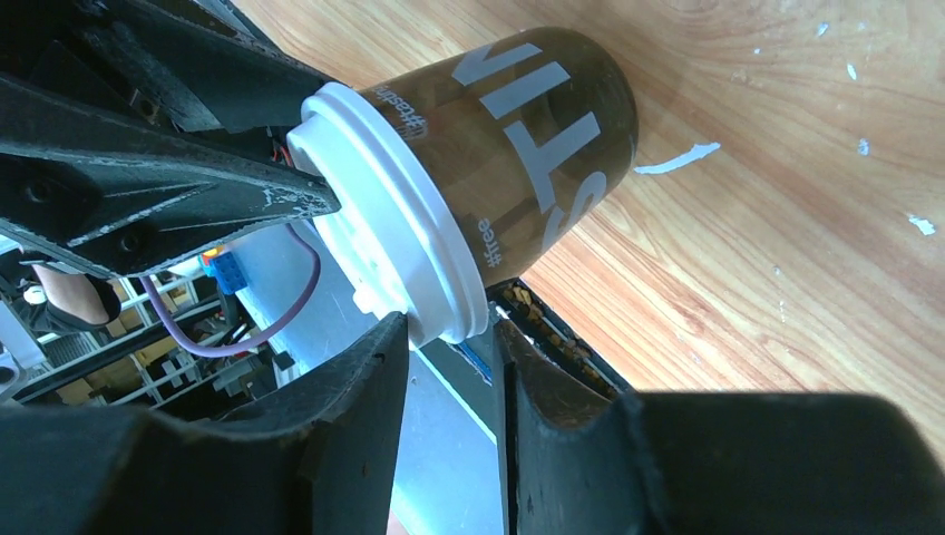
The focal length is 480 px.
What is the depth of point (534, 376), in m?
0.093
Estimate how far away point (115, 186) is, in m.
0.142
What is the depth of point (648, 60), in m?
0.166
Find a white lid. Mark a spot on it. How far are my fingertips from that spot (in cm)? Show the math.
Where the fingertips would meet: at (448, 323), depth ≈ 14.9 cm
White lid: at (391, 236), depth ≈ 12.1 cm
Forward = object depth - fingertip depth = 12.1 - 14.9 = -2.8 cm
Right of the fingertips ≈ -1.3 cm
Down from the fingertips ≈ -2.5 cm
Total distance = sqrt(forward^2 + right^2 + down^2) = sqrt((-2.8)^2 + (-1.3)^2 + (-2.5)^2) = 4.0 cm
